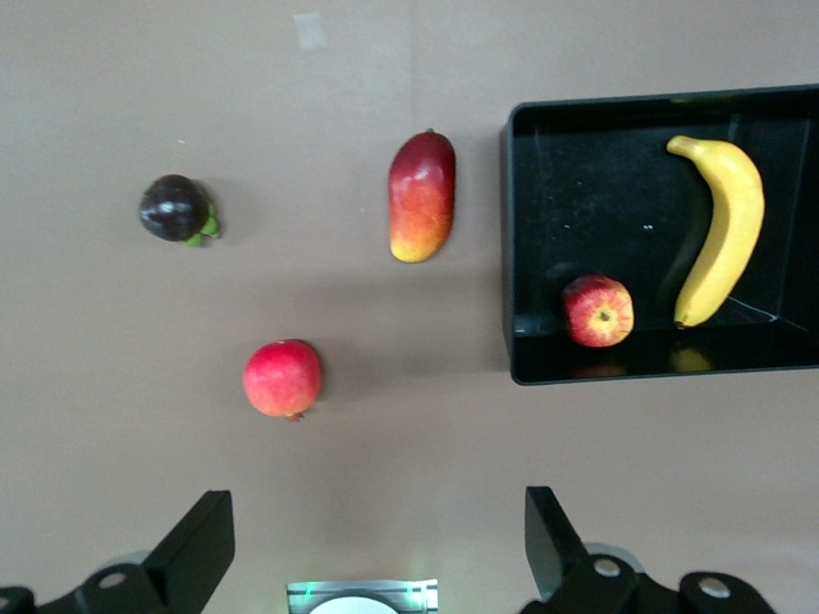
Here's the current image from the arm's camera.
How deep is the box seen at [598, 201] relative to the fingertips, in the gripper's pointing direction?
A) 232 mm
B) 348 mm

B

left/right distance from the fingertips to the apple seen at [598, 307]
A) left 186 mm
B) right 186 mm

B

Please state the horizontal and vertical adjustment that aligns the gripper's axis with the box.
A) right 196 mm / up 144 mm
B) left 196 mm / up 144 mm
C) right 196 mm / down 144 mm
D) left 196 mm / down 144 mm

A

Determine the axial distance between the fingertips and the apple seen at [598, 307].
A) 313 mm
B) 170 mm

A

